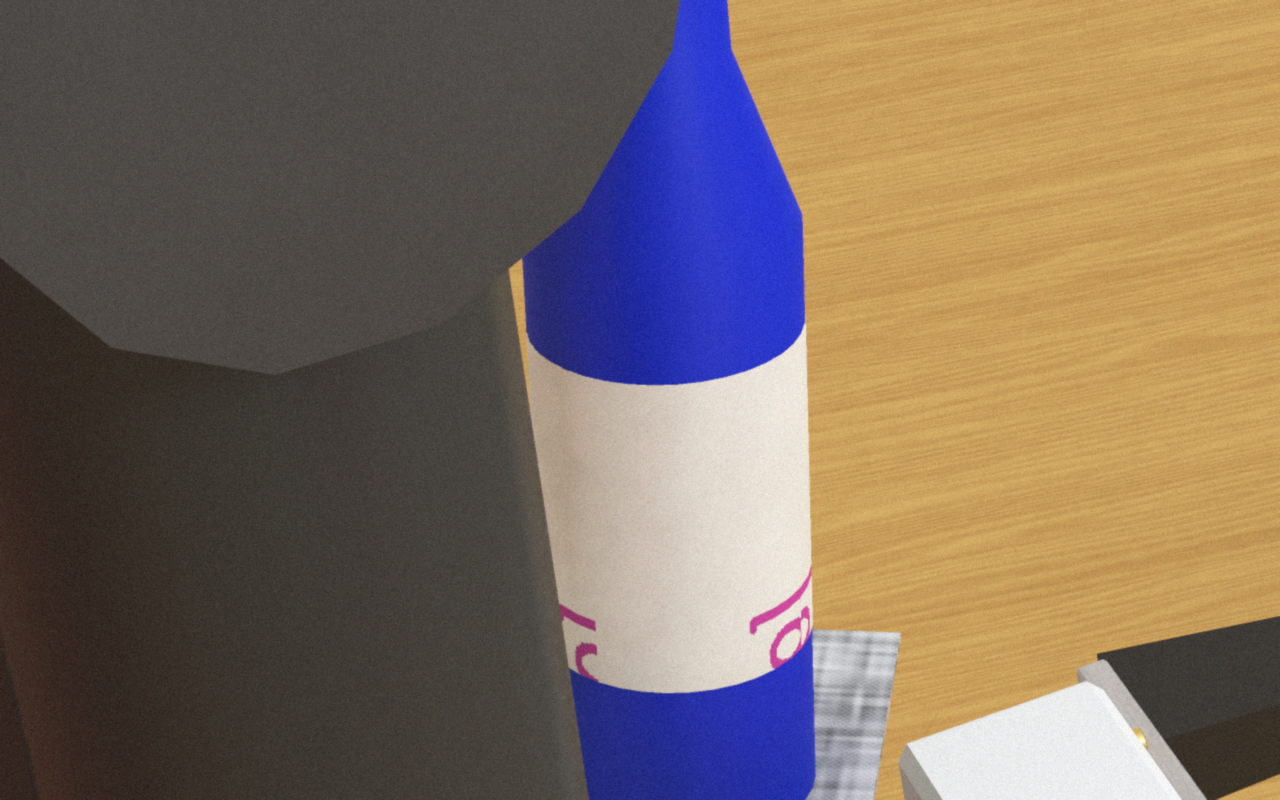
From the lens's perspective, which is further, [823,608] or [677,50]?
[823,608]

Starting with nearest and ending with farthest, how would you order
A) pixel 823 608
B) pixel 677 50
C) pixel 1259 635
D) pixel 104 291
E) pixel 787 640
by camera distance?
pixel 104 291 → pixel 1259 635 → pixel 677 50 → pixel 787 640 → pixel 823 608

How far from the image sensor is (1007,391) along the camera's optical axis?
2.844 meters

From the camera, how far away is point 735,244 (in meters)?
0.875

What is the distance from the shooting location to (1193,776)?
29.72 inches

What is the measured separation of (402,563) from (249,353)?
0.176 ft

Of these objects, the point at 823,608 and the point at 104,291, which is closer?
the point at 104,291

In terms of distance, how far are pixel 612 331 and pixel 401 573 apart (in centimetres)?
34.2

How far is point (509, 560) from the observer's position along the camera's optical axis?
21.89 inches

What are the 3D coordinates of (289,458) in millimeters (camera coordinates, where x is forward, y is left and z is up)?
(524, 43, -7)

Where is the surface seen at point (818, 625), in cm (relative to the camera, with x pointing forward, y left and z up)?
(258.1, -10.9, -13.7)

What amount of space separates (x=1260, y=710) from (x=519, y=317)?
2231 mm

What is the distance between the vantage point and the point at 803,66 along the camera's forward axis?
10.979 feet

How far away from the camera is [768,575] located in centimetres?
91.3

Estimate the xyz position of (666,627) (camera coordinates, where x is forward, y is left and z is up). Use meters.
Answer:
(0.910, -0.006, -0.049)

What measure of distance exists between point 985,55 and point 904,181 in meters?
0.245

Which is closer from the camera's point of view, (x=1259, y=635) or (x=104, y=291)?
(x=104, y=291)

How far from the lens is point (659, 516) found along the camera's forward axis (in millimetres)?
897

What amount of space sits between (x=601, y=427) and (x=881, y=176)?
2.280 meters

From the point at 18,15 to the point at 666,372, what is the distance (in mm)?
427

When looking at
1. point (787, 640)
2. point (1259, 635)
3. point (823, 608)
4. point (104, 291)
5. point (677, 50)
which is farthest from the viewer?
point (823, 608)

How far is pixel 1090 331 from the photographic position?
2.918 m

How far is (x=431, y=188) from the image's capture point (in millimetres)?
499
